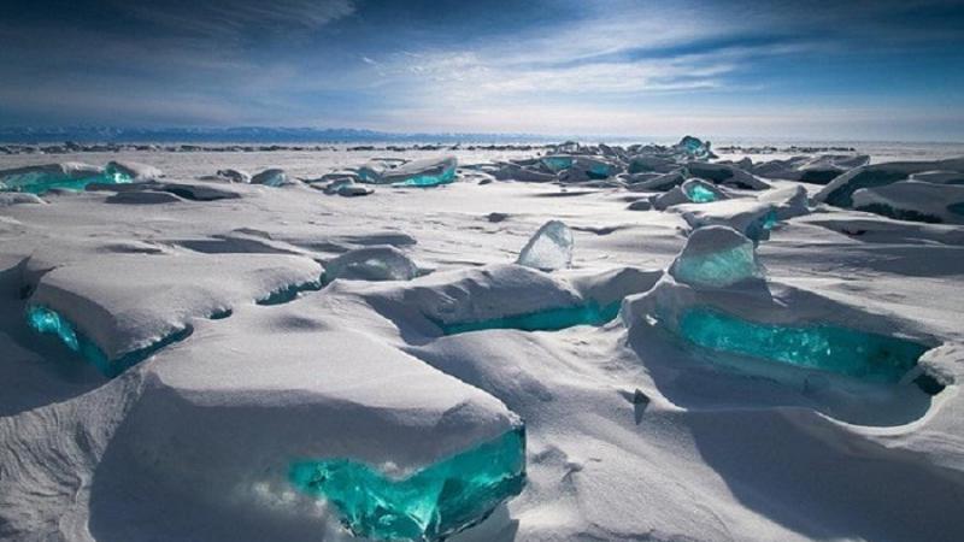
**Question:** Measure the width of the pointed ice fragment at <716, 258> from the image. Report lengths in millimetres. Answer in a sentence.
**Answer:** For the pointed ice fragment at <716, 258>, the width is 413 mm.

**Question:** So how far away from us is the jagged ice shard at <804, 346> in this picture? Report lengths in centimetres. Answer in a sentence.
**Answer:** Along the camera's viewing axis, the jagged ice shard at <804, 346> is 277.9 cm out.

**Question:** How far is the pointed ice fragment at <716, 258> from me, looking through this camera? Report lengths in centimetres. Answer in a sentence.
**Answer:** The pointed ice fragment at <716, 258> lies at roughly 307.2 cm from the camera.

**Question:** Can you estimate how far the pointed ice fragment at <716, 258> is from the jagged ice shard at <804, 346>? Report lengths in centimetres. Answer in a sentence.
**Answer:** The segment joining the jagged ice shard at <804, 346> and the pointed ice fragment at <716, 258> has a length of 56.0 cm.

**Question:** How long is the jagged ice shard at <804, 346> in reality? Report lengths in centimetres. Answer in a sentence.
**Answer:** Tip to tip, the jagged ice shard at <804, 346> measures about 104.0 cm.

